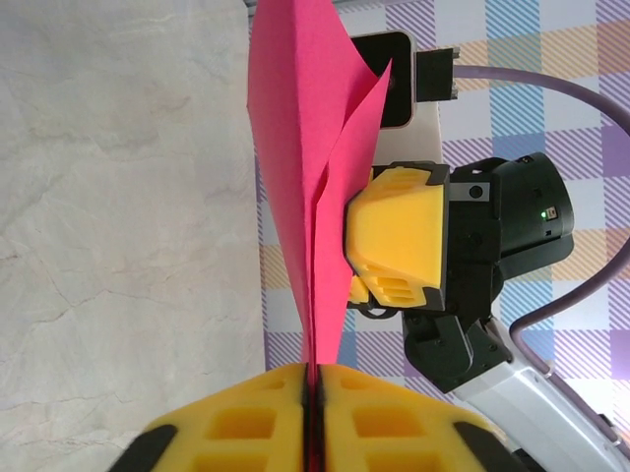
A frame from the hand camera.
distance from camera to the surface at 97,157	31.4 centimeters
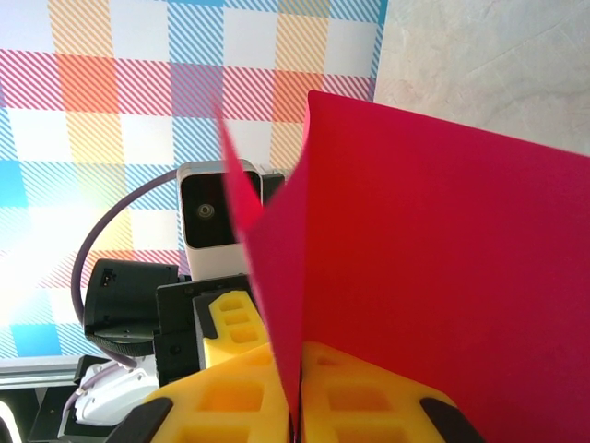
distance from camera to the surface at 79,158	61.2 centimeters
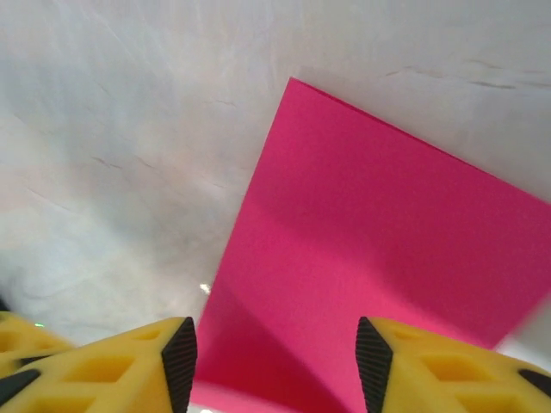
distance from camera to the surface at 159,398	6.9 centimeters
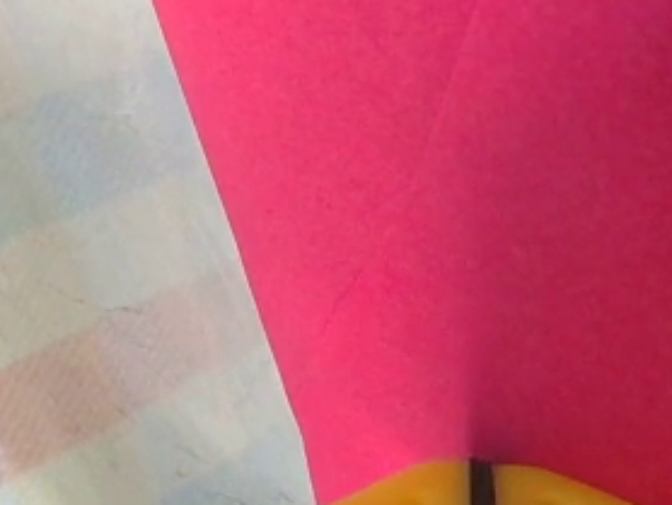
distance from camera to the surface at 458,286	8.5 centimeters
